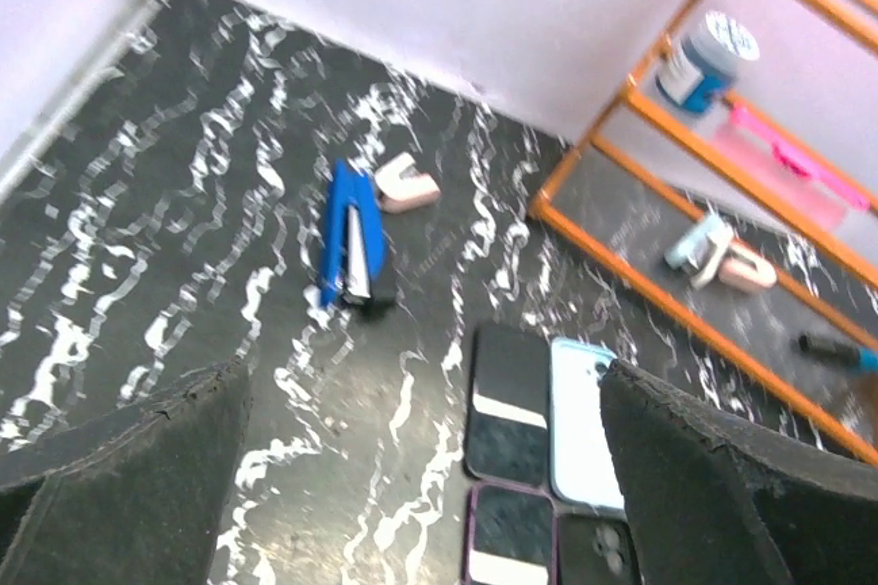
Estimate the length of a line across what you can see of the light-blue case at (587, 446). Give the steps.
Physical span: about 15.3 cm
Edges: (587, 344), (587, 504)
Apparent span = 504 - 344 = 160 px
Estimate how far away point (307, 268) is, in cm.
51.2
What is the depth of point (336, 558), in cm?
40.3
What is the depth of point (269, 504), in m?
0.41
